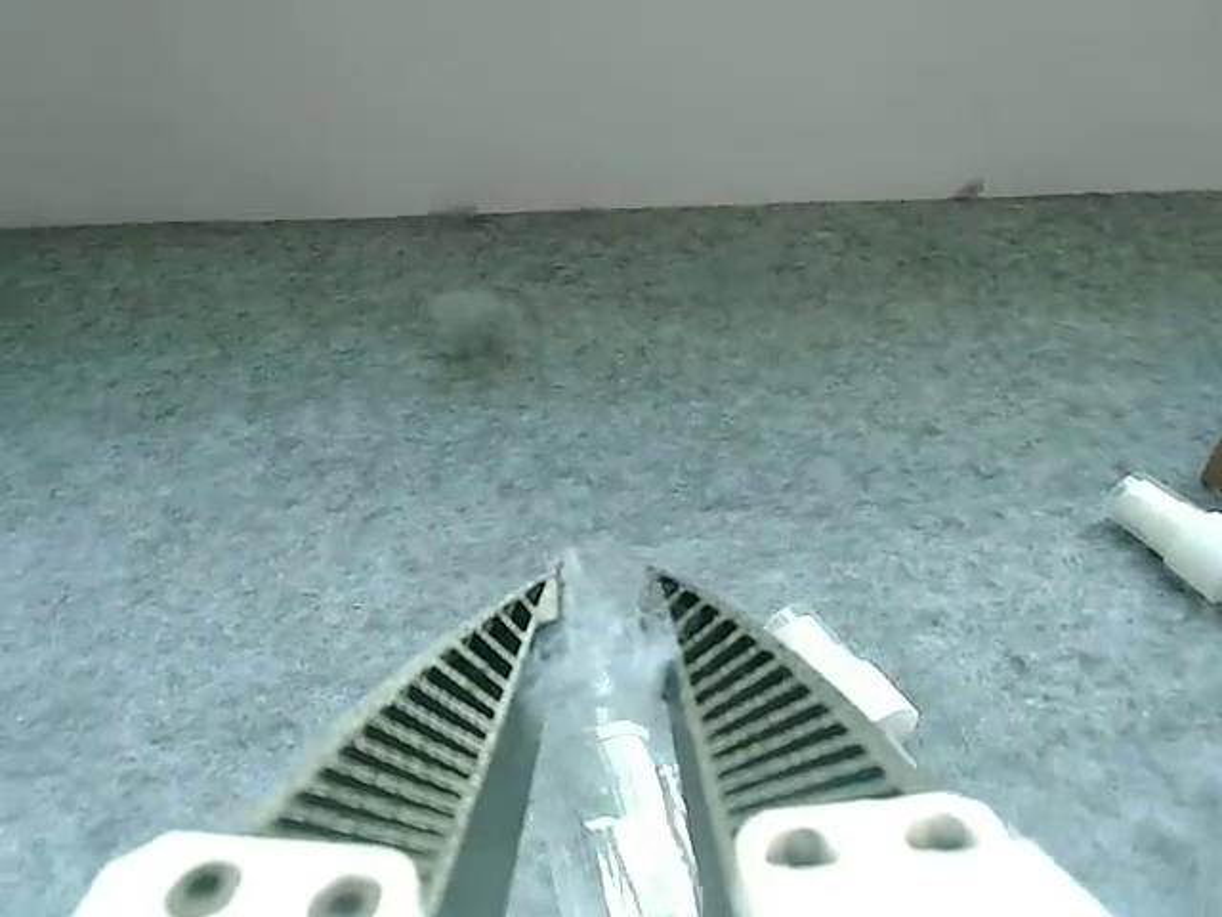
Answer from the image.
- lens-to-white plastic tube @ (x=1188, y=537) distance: 10.0 inches
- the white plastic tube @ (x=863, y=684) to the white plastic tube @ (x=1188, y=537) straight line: 4.7 inches
